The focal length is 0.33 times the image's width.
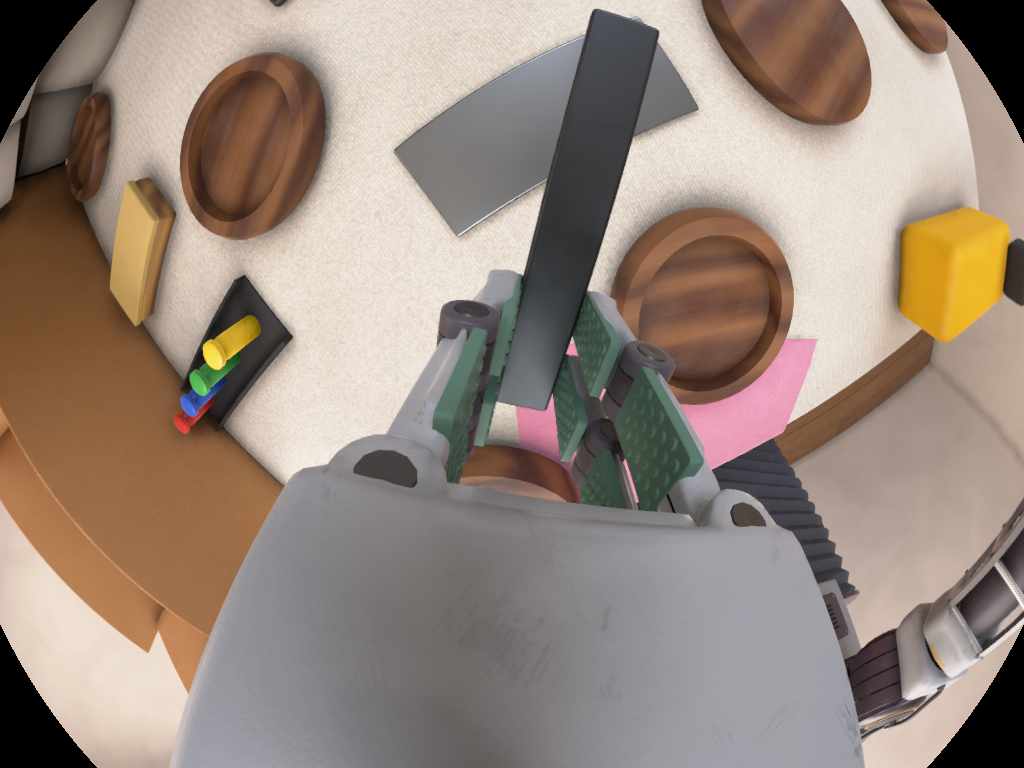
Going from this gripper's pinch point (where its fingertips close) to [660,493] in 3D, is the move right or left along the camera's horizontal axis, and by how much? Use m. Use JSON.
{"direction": "right", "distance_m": 0.020}

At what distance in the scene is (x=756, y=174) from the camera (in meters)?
0.193

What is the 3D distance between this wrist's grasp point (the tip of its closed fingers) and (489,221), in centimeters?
16.1

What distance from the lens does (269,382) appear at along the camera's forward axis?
336 millimetres

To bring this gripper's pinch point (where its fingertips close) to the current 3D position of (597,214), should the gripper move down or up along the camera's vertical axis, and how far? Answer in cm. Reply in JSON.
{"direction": "up", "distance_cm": 4.9}

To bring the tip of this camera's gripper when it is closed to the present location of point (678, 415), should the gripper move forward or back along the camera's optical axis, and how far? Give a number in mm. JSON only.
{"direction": "back", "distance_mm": 61}

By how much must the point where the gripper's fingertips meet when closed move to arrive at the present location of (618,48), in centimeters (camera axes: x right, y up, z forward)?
(2.5, 10.3, -5.7)

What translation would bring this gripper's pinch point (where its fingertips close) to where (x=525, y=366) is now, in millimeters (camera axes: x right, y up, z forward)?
(-5, -3, 15)

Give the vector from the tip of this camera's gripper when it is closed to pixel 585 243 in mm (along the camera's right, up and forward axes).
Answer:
(16, 40, -15)

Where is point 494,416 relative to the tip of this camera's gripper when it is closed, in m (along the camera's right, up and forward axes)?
(-0.028, -0.043, 0.213)

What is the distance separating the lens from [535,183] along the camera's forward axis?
21.7 centimetres

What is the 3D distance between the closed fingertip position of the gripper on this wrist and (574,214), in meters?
0.054

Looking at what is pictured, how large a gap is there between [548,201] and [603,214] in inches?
0.78

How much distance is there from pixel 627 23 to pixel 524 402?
0.163 metres

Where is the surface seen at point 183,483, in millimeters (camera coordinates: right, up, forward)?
(-444, -135, 294)

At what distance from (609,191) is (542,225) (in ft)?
0.089

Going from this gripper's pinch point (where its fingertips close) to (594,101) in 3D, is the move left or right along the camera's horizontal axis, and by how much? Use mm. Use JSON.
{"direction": "right", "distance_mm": 17}

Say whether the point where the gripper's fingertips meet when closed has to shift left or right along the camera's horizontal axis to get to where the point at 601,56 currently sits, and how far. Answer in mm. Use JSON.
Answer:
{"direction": "right", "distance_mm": 20}

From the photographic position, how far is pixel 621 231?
23.7 centimetres

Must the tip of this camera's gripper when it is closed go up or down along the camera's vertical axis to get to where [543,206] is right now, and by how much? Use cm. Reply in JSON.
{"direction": "up", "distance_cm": 5.1}
